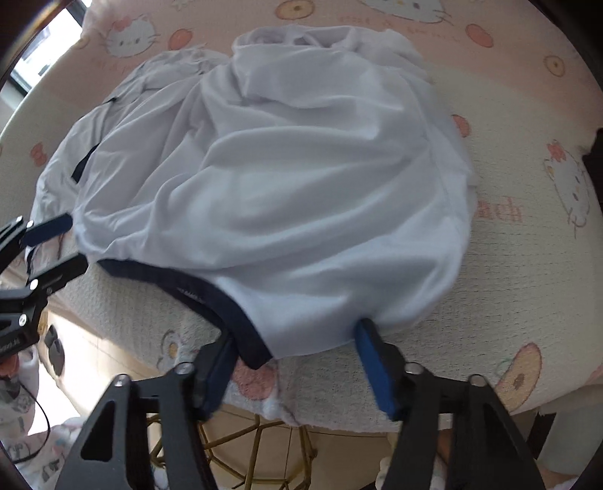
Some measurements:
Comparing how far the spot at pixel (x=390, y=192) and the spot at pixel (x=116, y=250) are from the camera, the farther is the spot at pixel (x=116, y=250).
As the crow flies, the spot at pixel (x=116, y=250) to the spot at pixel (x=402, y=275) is 17 cm.
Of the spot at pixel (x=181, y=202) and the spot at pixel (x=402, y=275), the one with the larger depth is the spot at pixel (x=181, y=202).
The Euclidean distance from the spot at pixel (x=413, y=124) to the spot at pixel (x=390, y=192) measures 4 cm.
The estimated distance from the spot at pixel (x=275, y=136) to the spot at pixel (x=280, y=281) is 8 cm.
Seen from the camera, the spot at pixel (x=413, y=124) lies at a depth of 10 cm.
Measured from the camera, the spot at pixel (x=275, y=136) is 11 cm away.
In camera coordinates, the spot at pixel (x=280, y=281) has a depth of 11 cm.
